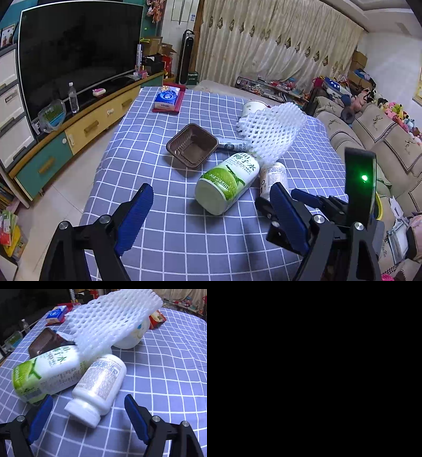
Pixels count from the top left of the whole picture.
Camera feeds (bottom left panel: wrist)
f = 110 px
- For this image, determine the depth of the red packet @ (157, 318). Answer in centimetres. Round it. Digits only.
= 25
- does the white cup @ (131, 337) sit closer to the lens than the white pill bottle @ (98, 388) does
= no
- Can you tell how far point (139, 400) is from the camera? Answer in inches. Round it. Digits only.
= 6
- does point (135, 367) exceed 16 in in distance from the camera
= no
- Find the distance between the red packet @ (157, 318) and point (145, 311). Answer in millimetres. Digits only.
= 158
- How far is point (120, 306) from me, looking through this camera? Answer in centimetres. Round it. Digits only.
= 14
